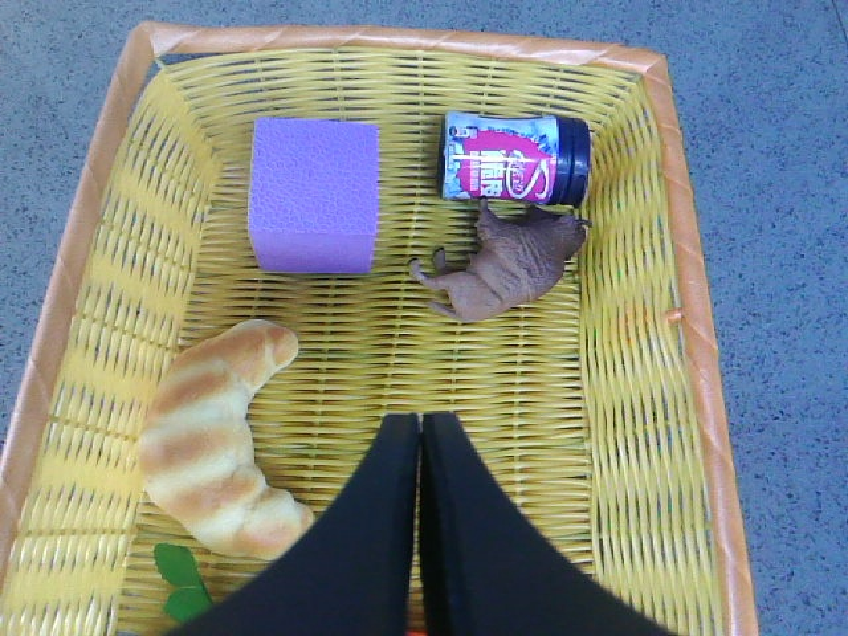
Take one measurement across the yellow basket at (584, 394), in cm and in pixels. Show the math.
Physical size ≈ 29.1 cm
Edge pixels: (39, 328), (713, 328)
Size in the image = 713 - 39 = 674 px
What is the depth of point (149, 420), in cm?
29.7
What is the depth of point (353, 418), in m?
0.334
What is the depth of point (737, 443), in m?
0.345
